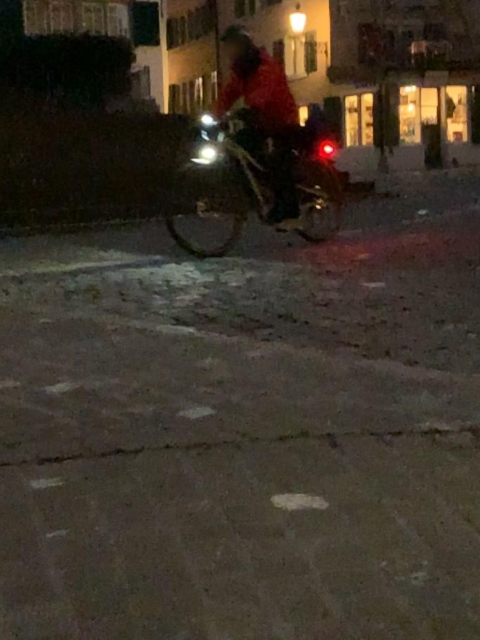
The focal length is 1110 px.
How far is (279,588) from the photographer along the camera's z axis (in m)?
1.73

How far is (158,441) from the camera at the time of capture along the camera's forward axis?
2.82m

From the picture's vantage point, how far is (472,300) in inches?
189

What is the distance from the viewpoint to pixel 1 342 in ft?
14.4

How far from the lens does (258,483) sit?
238 cm

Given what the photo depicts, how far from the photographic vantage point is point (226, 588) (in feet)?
5.70

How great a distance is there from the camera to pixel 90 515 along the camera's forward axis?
2169 mm

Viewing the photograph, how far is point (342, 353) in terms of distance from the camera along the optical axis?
397cm

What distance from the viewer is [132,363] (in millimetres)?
3909
